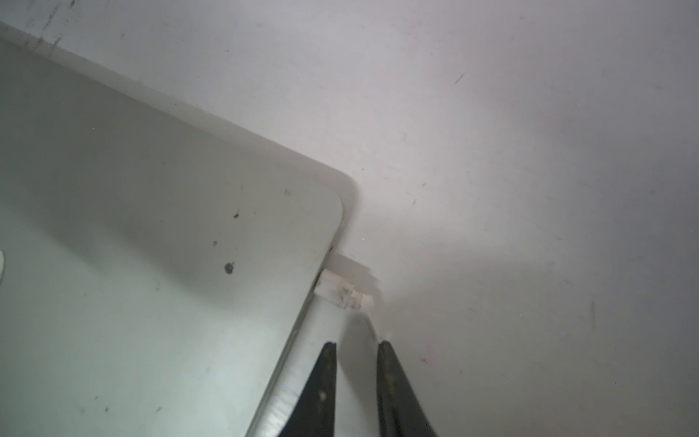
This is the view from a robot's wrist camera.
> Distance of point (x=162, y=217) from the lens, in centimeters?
10.8 cm
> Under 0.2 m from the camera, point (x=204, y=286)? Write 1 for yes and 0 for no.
1
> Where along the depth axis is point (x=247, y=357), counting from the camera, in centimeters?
9.5 cm
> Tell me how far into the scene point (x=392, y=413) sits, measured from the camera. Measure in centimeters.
6.5 cm
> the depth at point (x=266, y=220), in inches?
4.0 in
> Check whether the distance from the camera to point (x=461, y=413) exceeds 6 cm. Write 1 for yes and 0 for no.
1
